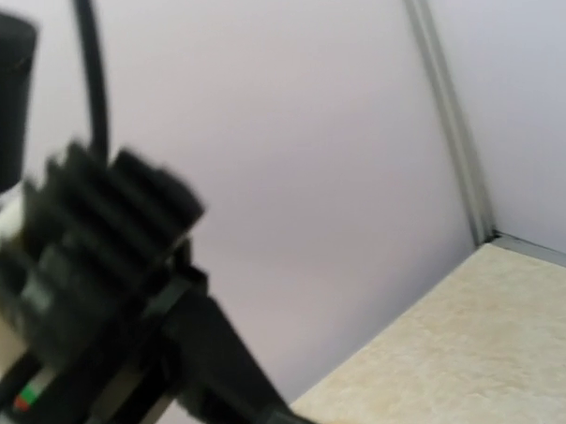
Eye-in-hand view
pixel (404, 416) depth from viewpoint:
55.8cm
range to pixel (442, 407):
54.4cm
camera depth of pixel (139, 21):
51.2cm
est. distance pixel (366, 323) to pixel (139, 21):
55.4cm
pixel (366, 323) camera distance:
75.4cm
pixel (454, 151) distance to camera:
76.0cm
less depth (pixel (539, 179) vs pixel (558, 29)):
pixel (558, 29)
